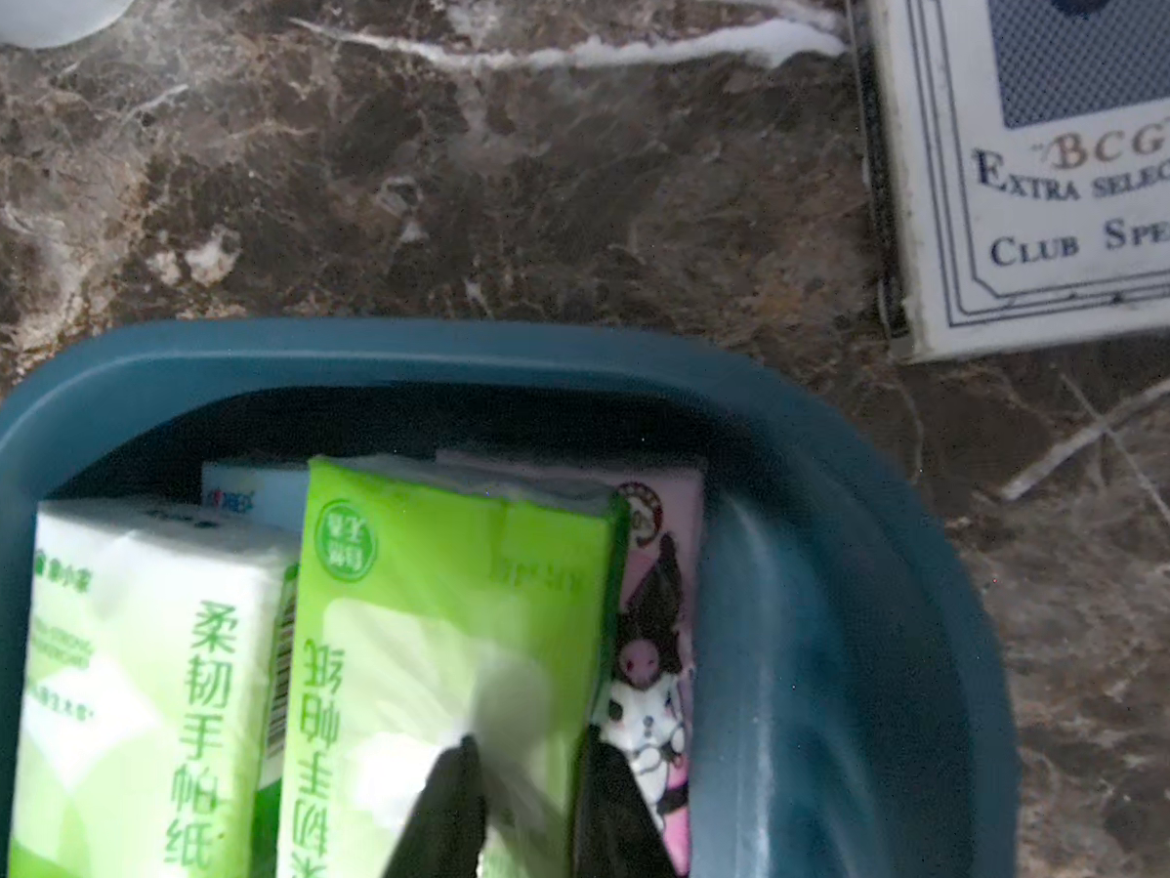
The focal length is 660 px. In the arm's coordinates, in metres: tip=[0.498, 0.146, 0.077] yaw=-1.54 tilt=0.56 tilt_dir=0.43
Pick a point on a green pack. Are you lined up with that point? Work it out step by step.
Green pack: at (444, 606)
Going straight down, the gripper lands at: (525, 770)
Offset right in the image ≈ -0.011 m
Offset up in the image ≈ 0.021 m
Image right, in the arm's axes = (cos(yaw), sin(yaw)) = (cos(-1.54), sin(-1.54)) = (0.031, -1.000)
Image up, in the arm's axes = (-sin(yaw), cos(yaw)) = (1.000, 0.031)
Move = offset right × image right + offset up × image up = -0.011 × (0.031, -1.000) + 0.021 × (1.000, 0.031) = (0.021, 0.012) m
Goal = tip + move = (0.498, 0.146) + (0.021, 0.012) = (0.519, 0.158) m
Length of the move = √(0.021² + 0.012²) = 0.024 m
Lined up (within 0.02 m)? 0.024 ≥ 0.02, so no
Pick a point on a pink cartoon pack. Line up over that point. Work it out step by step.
Pink cartoon pack: at (659, 606)
Going straight down, the gripper lands at: (525, 770)
Offset right in the image ≈ 0.019 m
Offset up in the image ≈ 0.018 m
Image right, in the arm's axes = (cos(yaw), sin(yaw)) = (cos(-1.54), sin(-1.54)) = (0.031, -1.000)
Image up, in the arm's axes = (-sin(yaw), cos(yaw)) = (1.000, 0.031)
Move = offset right × image right + offset up × image up = 0.019 × (0.031, -1.000) + 0.018 × (1.000, 0.031) = (0.019, -0.018) m
Goal = tip + move = (0.498, 0.146) + (0.019, -0.018) = (0.517, 0.128) m
Length of the move = √(0.019² + (-0.018)²) = 0.026 m
Lined up to begin with (within 0.02 m)? 0.026 ≥ 0.02, so no
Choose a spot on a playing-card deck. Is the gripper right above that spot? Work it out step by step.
Playing-card deck: at (1094, 88)
Going straight down, the gripper lands at: (525, 770)
Offset right in the image ≈ 0.092 m
Offset up in the image ≈ 0.101 m
Image right, in the arm's axes = (cos(yaw), sin(yaw)) = (cos(-1.54), sin(-1.54)) = (0.031, -1.000)
Image up, in the arm's axes = (-sin(yaw), cos(yaw)) = (1.000, 0.031)
Move = offset right × image right + offset up × image up = 0.092 × (0.031, -1.000) + 0.101 × (1.000, 0.031) = (0.104, -0.089) m
Goal = tip + move = (0.498, 0.146) + (0.104, -0.089) = (0.602, 0.057) m
Length of the move = √(0.104² + (-0.089)²) = 0.137 m
Lined up (within 0.02 m)? 0.137 ≥ 0.02, so no
